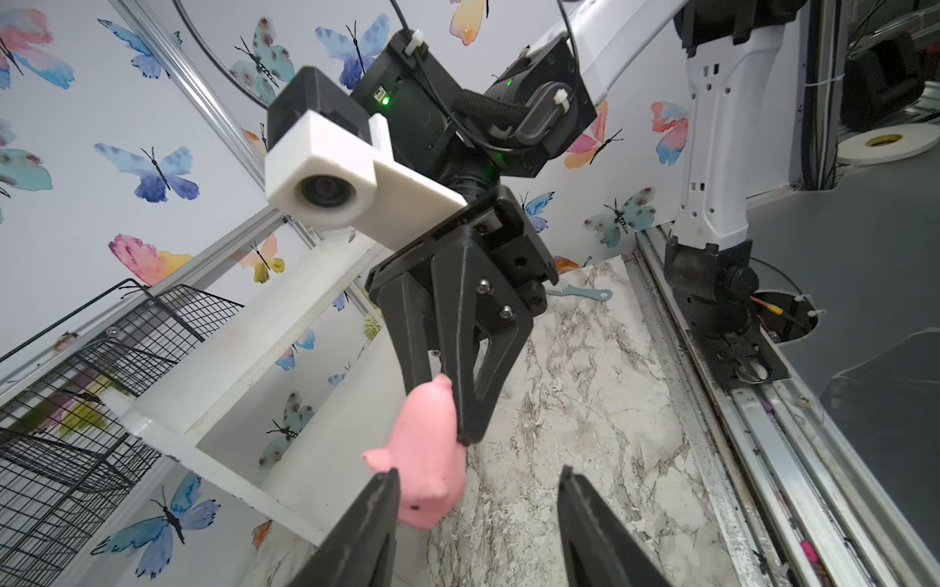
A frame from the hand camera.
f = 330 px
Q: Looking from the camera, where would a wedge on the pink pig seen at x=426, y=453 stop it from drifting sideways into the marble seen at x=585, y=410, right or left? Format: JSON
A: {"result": "right"}
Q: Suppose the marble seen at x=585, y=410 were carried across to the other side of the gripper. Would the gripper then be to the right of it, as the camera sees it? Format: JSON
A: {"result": "yes"}
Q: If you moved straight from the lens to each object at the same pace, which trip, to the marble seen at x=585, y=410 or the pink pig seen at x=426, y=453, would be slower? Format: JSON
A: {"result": "the marble"}
